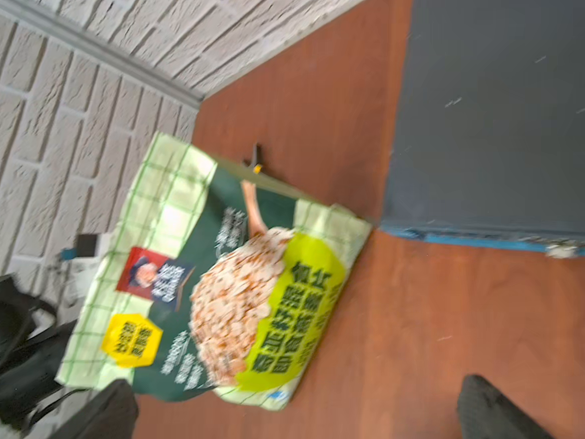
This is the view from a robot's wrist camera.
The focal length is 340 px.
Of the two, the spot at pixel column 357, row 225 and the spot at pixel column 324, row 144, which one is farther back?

The spot at pixel column 324, row 144 sits farther back.

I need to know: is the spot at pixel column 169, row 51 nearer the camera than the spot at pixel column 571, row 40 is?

no

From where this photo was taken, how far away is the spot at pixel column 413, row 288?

Around 11.9in.

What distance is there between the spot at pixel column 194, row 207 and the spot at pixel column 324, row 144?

9.2in

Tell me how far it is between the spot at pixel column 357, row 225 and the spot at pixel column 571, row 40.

Somewhere around 7.9in.

